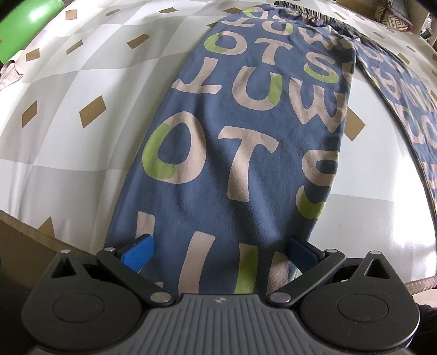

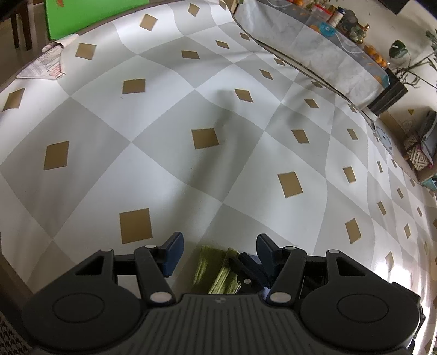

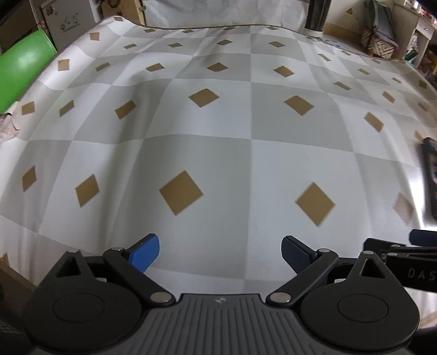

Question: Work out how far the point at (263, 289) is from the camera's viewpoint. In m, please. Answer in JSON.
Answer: {"estimate_m": 0.191}

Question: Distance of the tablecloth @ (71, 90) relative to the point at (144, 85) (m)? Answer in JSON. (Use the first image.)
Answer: {"estimate_m": 0.157}

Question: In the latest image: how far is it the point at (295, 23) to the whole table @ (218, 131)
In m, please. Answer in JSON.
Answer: {"estimate_m": 1.544}

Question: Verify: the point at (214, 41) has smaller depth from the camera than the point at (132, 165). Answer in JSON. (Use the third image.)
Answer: {"estimate": false}

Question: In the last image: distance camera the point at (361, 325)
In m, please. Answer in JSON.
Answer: {"estimate_m": 0.039}

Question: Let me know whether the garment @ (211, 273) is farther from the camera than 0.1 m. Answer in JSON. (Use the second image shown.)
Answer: {"estimate": true}

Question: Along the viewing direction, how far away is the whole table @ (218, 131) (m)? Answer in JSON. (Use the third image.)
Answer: {"estimate_m": 0.292}

